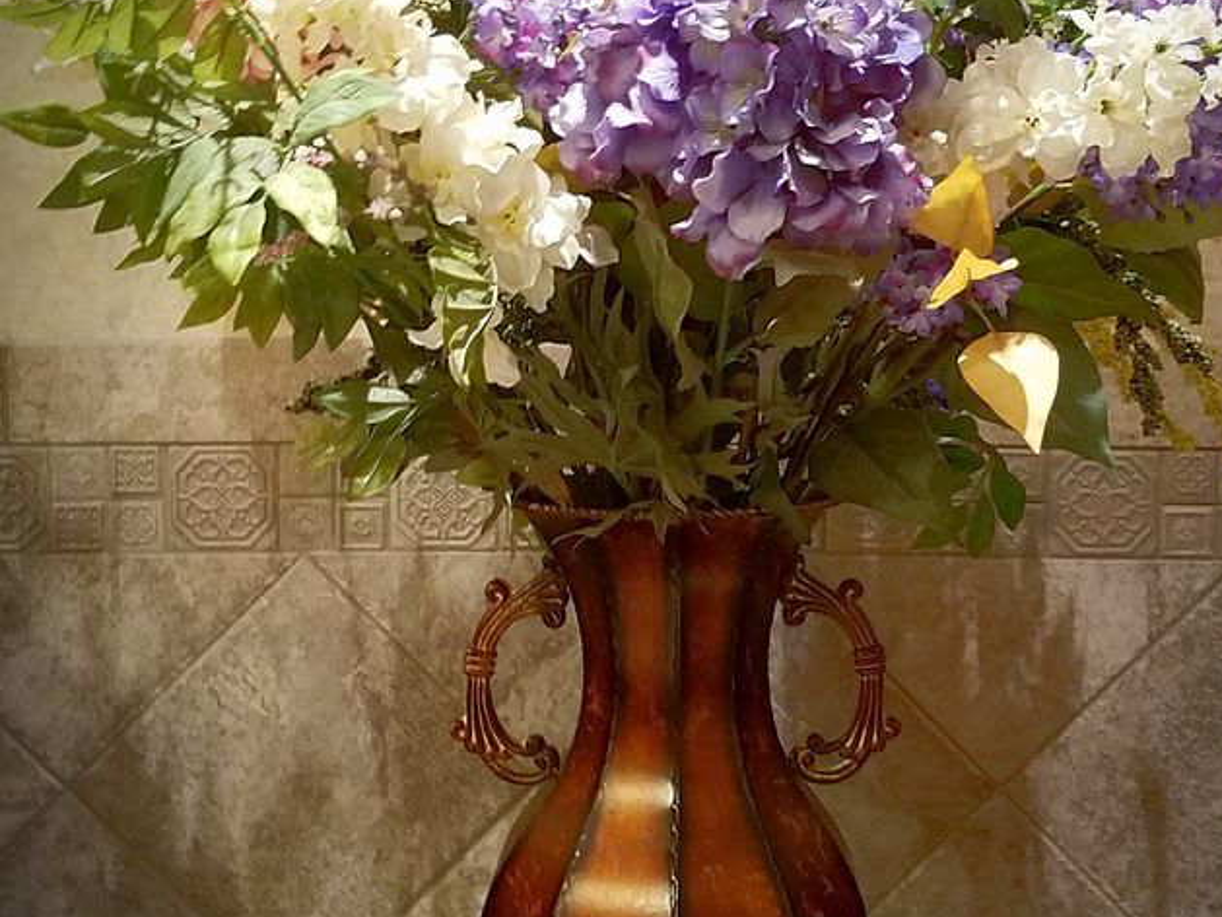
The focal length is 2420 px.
The depth of the bronze vase at x=673, y=881 is 1.24 m.
The depth at the purple hydrangea at x=735, y=88 is 1.05 m.
Looking through the camera, the spot at x=638, y=607 is about 1.26 m away.
The depth of the spot at x=63, y=459 is 1.80 m.
